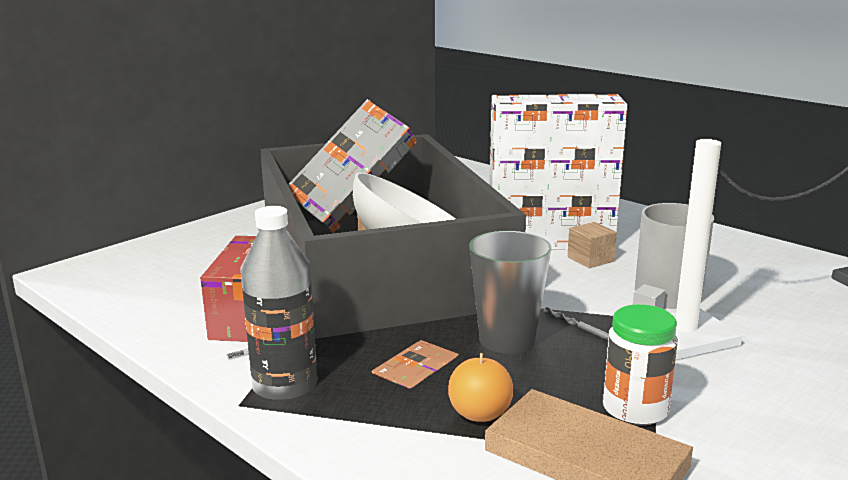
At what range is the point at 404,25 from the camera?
1527mm

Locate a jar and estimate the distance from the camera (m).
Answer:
(640, 364), 0.763 m

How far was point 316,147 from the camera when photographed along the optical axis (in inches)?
49.49

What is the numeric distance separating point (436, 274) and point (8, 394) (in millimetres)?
1595

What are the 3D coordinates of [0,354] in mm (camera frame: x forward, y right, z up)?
(2300, -1158, -313)

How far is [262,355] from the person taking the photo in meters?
0.824

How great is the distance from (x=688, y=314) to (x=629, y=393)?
0.613 feet

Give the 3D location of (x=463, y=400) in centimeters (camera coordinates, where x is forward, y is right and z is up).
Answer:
(77.8, 3.7, -14.8)

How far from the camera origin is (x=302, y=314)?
818mm

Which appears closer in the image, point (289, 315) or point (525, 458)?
point (525, 458)

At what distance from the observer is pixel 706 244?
89.5 cm

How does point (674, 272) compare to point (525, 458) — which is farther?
point (674, 272)

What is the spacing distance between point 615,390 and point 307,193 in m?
0.551

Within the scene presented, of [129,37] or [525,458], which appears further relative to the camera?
[129,37]

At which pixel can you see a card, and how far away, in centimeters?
(415, 364), 89.9 centimeters

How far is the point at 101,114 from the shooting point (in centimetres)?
115.6

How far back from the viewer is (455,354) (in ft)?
3.013

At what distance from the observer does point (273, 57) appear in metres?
1.338

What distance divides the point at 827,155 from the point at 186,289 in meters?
3.694
